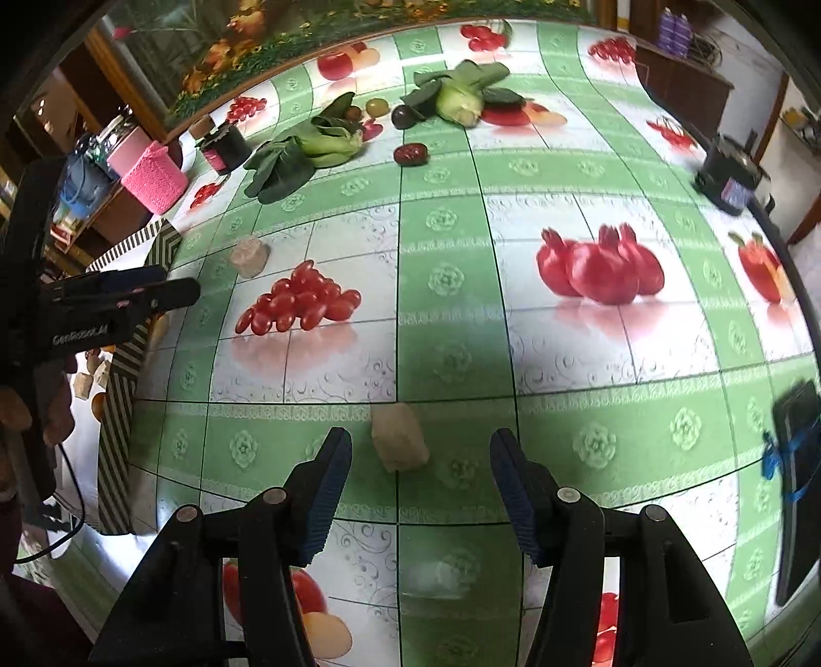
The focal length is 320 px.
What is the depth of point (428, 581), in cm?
12.0
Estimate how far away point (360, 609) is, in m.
0.118
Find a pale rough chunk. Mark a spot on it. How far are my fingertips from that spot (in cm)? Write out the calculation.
Where the fingertips would meet: pixel (421, 440), depth ≈ 12.9 cm
Pale rough chunk: pixel (397, 436), depth ≈ 12.5 cm
Forward = object depth - fingertip depth = 12.5 - 12.9 = -0.4 cm
Right of the fingertips ≈ -1.0 cm
Down from the fingertips ≈ -0.3 cm
Total distance = √(forward² + right² + down²) = √((-0.4)² + (-1.0)² + (-0.3)²) = 1.1 cm
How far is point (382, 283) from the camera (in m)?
0.184
